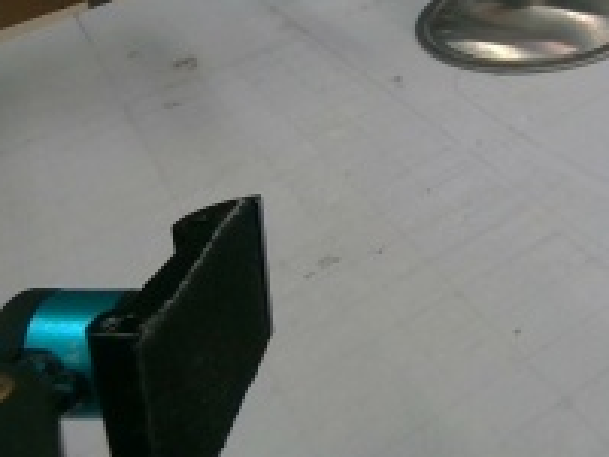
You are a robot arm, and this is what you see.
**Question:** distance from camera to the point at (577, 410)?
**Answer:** It's 18.7 centimetres away.

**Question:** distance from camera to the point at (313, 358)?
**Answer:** It's 23.2 centimetres away.

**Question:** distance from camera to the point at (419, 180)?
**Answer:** It's 29.2 centimetres away.

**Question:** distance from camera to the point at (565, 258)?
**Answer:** It's 23.3 centimetres away.

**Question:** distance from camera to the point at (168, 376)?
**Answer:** It's 7.5 centimetres away.

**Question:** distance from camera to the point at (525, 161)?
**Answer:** It's 28.2 centimetres away.

